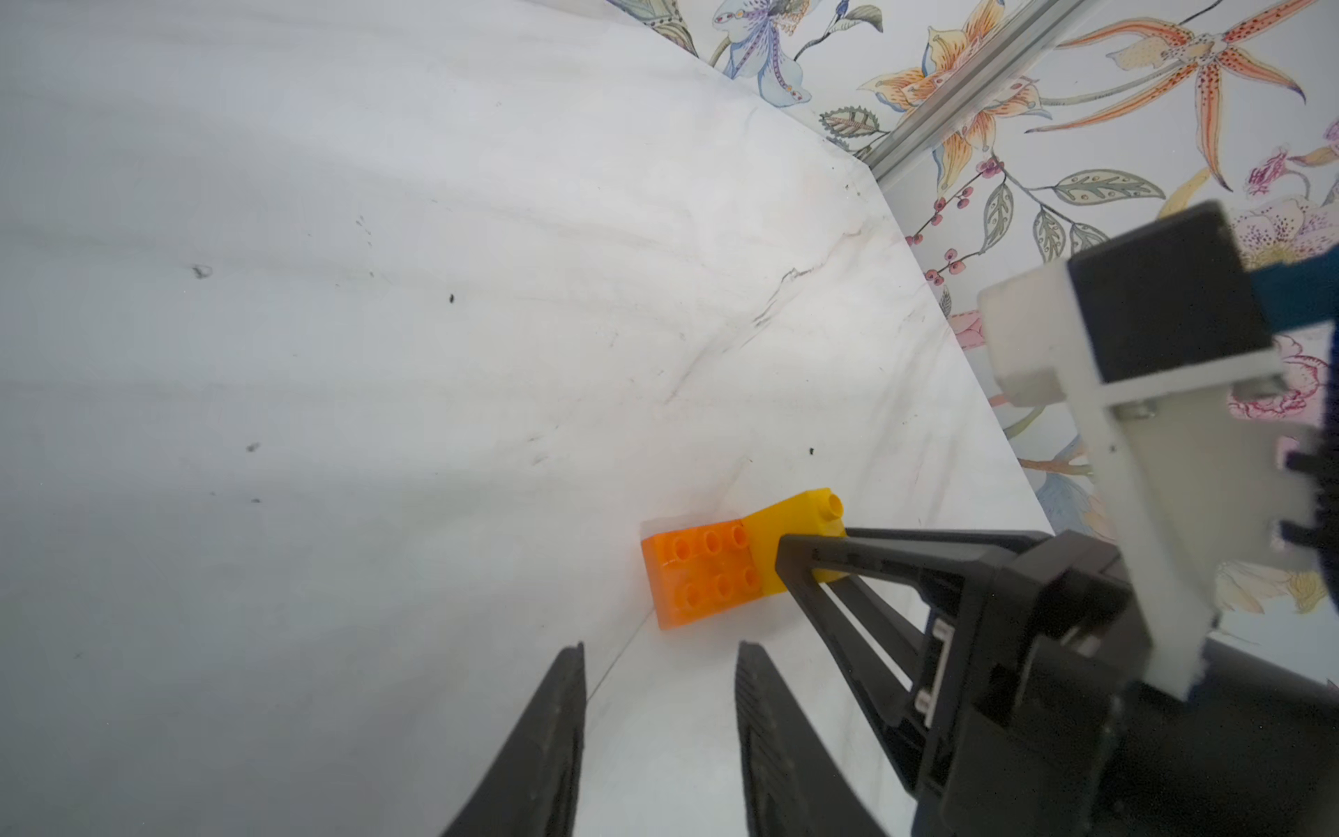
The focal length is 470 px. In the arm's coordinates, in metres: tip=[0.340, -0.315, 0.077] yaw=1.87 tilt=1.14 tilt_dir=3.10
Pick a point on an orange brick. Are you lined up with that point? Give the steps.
Orange brick: at (704, 577)
Going straight down, the gripper lands at: (534, 690)
Error right in the image ≈ 0.055 m
Error up in the image ≈ 0.035 m
Image right, in the arm's axes = (cos(yaw), sin(yaw)) = (cos(1.87), sin(1.87)) = (-0.295, 0.956)
Image up, in the arm's axes = (-sin(yaw), cos(yaw)) = (-0.956, -0.295)
Move = error right × image right + error up × image up = 0.055 × (-0.295, 0.956) + 0.035 × (-0.956, -0.295) = (-0.050, 0.042) m
Goal = tip + move = (0.340, -0.315) + (-0.050, 0.042) = (0.290, -0.273) m
Length of the move = √((-0.050)² + 0.042²) = 0.065 m
Lined up (within 0.02 m)? 0.065 ≥ 0.02, so no
